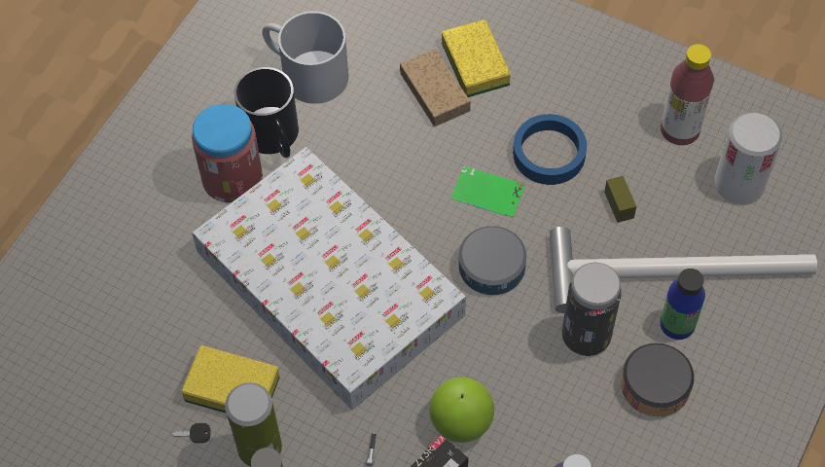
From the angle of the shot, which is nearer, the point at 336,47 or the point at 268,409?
the point at 268,409

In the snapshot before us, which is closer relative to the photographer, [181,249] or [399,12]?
[181,249]

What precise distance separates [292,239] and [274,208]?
0.05 m

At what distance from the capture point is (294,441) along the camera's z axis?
1830 millimetres

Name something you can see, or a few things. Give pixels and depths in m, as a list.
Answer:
- box (435,88): 2.059 m

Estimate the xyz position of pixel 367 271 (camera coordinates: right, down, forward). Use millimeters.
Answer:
(-56, 47, 1886)

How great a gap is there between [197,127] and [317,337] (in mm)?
308

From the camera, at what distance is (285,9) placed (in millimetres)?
2160

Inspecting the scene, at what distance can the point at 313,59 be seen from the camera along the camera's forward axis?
6.922 ft

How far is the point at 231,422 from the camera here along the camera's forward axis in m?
1.72

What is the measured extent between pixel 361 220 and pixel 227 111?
217mm

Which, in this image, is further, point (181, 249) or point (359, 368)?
point (181, 249)

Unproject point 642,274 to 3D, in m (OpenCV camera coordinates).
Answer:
(0.289, 0.052, 1.920)

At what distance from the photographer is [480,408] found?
5.835 feet

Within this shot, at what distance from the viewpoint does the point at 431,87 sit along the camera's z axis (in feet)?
6.76

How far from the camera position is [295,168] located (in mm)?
1963

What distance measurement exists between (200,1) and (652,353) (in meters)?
0.82

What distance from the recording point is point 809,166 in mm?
2017
